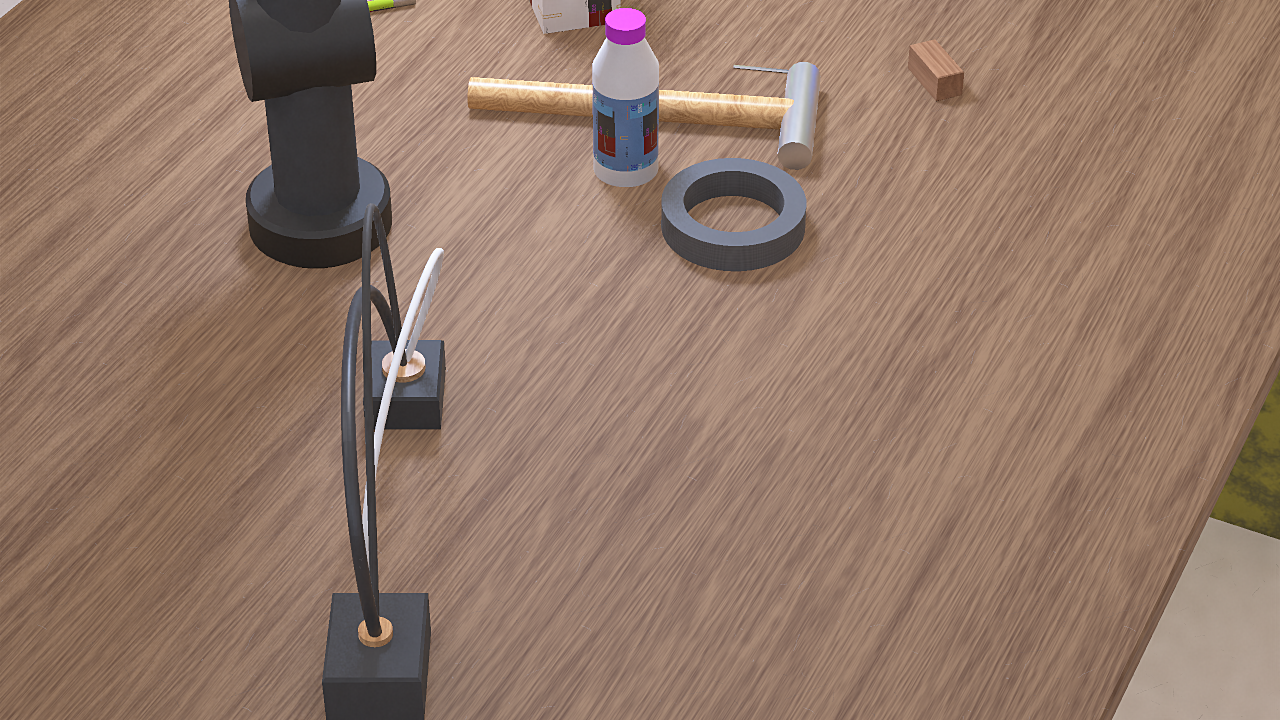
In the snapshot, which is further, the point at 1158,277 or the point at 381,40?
the point at 381,40

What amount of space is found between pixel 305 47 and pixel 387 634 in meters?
0.455

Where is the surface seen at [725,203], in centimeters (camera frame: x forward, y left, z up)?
(200.5, -6.6, 12.0)

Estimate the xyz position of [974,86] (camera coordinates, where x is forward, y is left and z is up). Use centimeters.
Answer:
(212.4, -27.2, 22.2)

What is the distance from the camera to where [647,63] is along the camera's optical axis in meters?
1.961

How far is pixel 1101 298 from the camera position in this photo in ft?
6.295

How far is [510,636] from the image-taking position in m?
1.662

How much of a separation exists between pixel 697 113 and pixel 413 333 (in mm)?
372

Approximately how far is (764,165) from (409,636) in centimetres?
55.9

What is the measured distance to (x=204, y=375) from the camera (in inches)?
72.91

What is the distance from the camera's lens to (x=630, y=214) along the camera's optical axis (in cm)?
199.4

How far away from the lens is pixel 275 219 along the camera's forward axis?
193.2cm

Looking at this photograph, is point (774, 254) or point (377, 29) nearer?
point (774, 254)

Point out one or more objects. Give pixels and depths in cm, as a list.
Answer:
- hammer (679, 107): 206.6 cm

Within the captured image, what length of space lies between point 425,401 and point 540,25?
0.506m

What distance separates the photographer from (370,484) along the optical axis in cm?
157.3

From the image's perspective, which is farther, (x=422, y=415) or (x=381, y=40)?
(x=381, y=40)

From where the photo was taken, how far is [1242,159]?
204.9cm
